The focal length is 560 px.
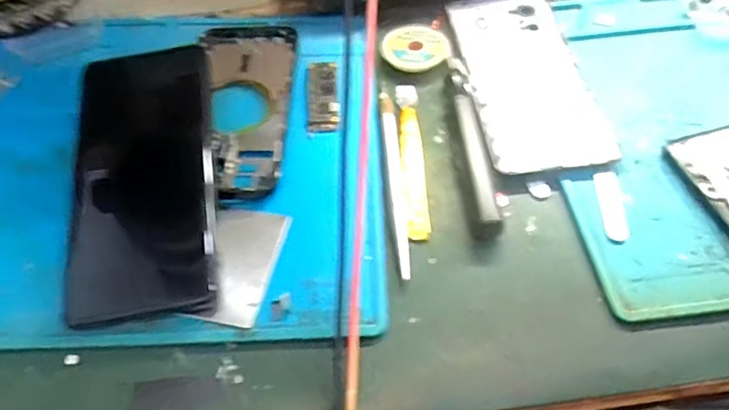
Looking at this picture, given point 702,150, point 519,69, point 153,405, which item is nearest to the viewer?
point 153,405

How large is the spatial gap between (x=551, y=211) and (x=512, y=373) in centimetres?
9.7

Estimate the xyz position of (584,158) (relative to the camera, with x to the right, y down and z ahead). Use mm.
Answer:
(127, -27, 323)

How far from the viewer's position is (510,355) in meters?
0.263

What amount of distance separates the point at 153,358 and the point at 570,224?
225 millimetres

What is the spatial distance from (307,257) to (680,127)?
241mm

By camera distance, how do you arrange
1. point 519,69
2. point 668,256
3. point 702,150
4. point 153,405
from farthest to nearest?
point 519,69
point 702,150
point 668,256
point 153,405

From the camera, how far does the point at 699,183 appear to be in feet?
1.019

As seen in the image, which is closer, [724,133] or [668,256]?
[668,256]

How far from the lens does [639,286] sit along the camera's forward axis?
0.918 feet

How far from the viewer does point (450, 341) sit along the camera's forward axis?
0.268m

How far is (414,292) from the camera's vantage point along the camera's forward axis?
0.285 m

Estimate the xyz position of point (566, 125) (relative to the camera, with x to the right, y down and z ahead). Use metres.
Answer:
(0.122, -0.048, 0.338)

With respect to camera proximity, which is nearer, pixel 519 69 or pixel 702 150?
pixel 702 150

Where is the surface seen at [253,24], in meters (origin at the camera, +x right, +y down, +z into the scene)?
(-0.082, -0.132, 0.410)

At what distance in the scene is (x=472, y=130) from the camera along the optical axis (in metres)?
0.335

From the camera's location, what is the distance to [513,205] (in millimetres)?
315

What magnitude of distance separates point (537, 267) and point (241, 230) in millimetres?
159

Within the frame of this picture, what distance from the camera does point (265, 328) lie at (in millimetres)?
272

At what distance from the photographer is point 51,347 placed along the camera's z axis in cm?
26.8

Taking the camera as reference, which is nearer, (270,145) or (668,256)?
(668,256)

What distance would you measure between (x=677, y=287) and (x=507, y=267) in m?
0.082

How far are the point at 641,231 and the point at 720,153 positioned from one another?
3.01 inches
